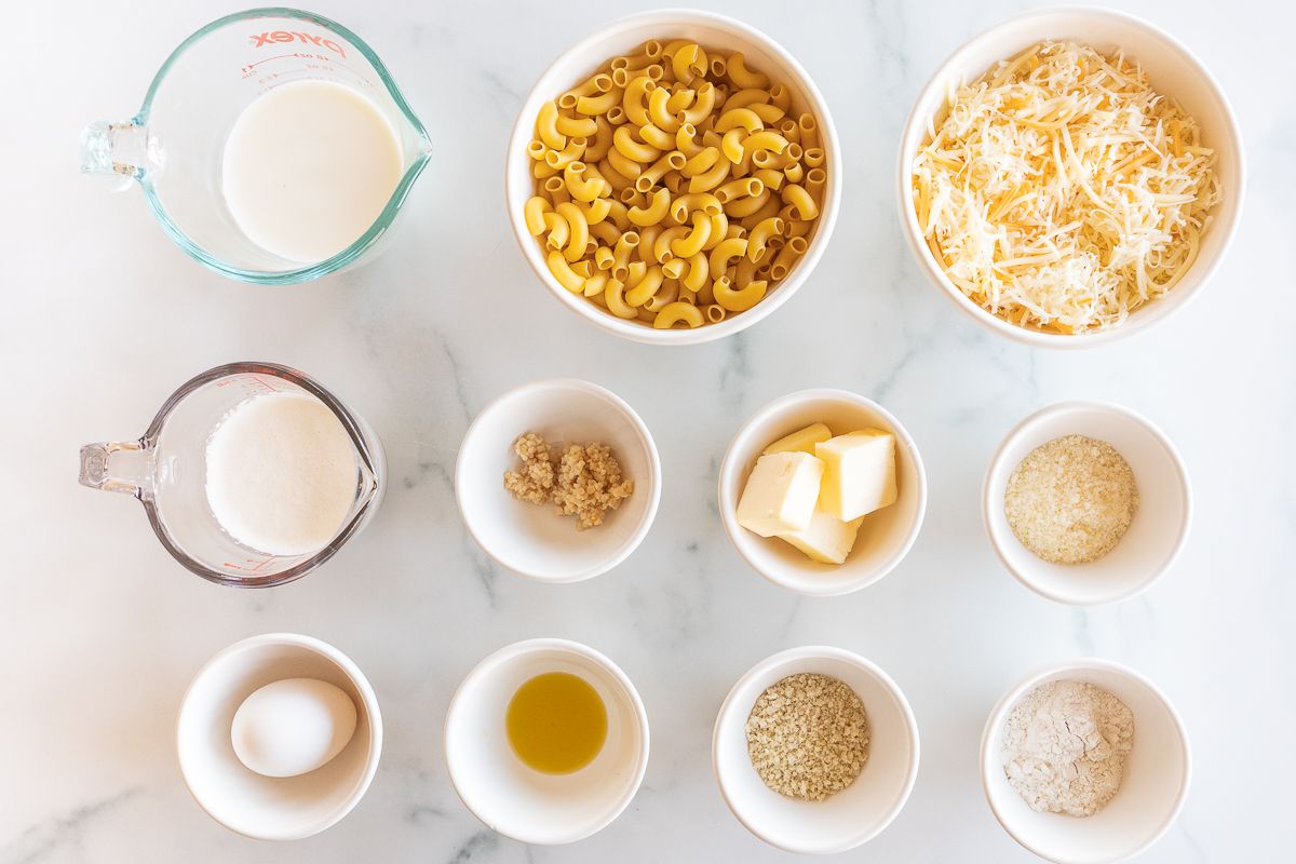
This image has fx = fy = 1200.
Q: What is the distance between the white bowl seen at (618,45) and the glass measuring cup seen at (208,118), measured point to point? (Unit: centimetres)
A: 19.9 cm
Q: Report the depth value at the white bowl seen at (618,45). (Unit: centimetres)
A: Approximately 53.7 cm.
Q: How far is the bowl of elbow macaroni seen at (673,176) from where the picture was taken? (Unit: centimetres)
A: The bowl of elbow macaroni seen at (673,176) sits about 54.3 cm away.
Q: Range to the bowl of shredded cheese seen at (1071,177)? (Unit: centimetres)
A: About 52.8 cm.
